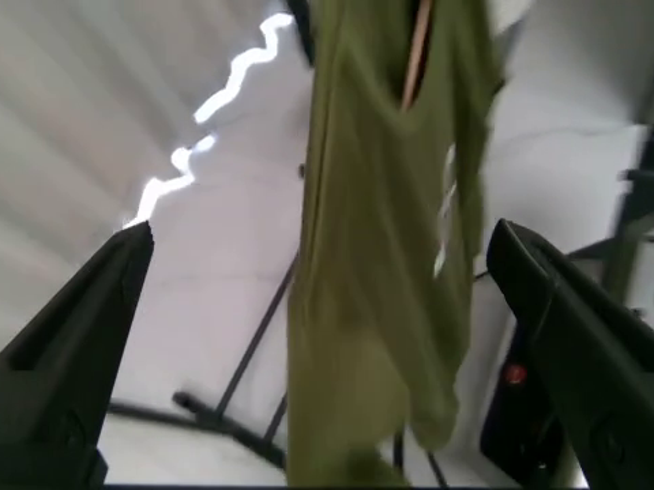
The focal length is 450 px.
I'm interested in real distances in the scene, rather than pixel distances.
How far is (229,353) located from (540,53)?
3.912 feet

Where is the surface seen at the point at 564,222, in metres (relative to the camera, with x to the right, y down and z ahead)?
(0.534, -0.051, 1.050)

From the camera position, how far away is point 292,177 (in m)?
1.33

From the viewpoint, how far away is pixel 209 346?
1141 mm

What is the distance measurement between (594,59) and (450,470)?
3.710ft

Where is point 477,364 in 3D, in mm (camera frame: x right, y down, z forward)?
(241, 194, 740)

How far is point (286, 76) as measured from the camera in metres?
1.53

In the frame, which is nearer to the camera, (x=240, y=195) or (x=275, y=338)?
(x=275, y=338)

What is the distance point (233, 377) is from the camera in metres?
1.09

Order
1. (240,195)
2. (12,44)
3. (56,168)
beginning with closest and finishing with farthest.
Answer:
(12,44) < (56,168) < (240,195)

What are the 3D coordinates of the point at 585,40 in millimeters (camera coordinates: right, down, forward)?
(705, -564, 1273)

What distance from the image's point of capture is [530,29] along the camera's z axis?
1.35m

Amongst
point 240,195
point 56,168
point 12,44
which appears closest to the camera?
point 12,44

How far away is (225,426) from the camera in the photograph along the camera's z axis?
3.364 feet

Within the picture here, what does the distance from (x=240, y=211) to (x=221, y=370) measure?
47.3cm

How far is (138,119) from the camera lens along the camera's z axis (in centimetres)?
125.3

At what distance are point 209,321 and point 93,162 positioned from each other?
0.56 metres

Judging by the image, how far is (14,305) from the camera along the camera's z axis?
43.62 inches

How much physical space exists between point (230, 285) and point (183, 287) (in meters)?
0.15

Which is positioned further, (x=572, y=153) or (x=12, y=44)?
(x=572, y=153)

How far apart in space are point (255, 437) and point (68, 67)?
39.81 inches

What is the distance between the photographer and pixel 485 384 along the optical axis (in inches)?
28.39

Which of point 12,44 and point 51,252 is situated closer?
point 12,44
